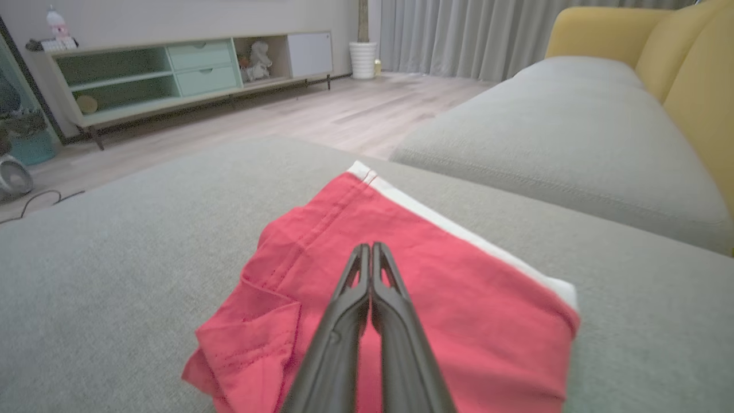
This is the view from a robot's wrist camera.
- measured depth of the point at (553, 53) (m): 2.16
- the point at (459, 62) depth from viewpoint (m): 3.32
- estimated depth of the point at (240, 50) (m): 2.19
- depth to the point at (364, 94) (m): 2.61
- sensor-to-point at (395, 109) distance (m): 2.13
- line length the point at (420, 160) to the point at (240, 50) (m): 2.36
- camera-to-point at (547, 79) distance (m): 1.01
